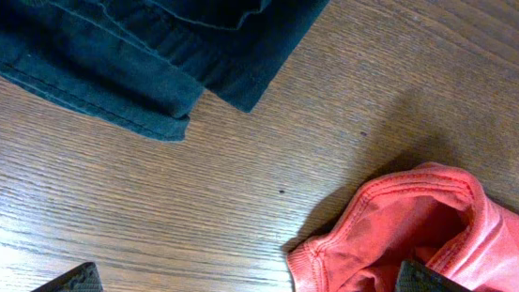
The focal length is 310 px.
Prompt: how far sideways is the navy garment at pixel (120,59) from the tool tip
Round it.
Response: left: 4 cm

Prompt: How far vertically does the navy garment at pixel (120,59) sit from the gripper's forward line, in the gripper's own frame? Round it.
Response: up: 6 cm

Prompt: In which lateral direction, left or right, does the wrinkled orange cloth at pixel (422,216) sit relative to the gripper?
Response: right

Prompt: Would the hand remain short of the wrinkled orange cloth following a 3.3 cm forward move along its axis? True or false?
Response: true

Prompt: Tell me the distance between the camera and the navy garment at pixel (120,59). Round it.
Response: roughly 10 cm

